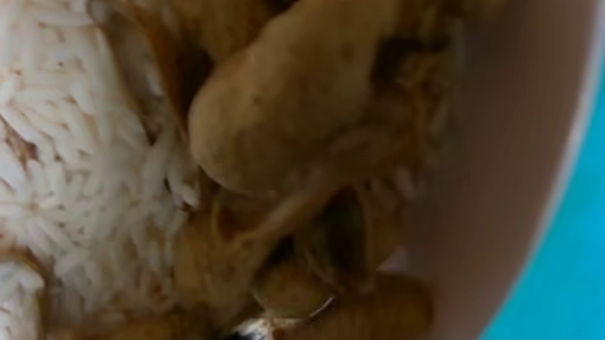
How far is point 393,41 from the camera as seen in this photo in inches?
2.71

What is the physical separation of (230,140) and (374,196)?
0.075 ft

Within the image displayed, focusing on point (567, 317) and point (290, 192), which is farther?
point (567, 317)

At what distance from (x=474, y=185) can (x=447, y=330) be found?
0.99 inches

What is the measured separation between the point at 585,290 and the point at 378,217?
0.145 ft

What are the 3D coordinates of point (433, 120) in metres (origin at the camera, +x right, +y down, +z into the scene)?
(0.018, -0.007, 0.074)

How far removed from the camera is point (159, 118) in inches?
3.02

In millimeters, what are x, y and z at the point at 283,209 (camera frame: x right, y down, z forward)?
(-2, 5, 77)

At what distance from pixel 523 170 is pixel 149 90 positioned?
52 mm

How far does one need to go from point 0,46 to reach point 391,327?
66mm

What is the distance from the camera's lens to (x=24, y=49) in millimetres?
75

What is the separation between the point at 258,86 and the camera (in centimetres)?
6.7

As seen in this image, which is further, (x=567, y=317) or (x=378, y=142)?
(x=567, y=317)

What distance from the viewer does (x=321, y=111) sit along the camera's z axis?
6.9 centimetres

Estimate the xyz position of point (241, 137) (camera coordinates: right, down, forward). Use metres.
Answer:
(-0.007, -0.004, 0.069)

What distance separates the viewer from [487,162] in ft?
0.25

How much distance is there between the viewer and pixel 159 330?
87 millimetres

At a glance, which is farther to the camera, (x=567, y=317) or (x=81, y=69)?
(x=567, y=317)

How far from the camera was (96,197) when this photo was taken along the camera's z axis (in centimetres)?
8.1

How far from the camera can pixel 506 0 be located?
0.221ft
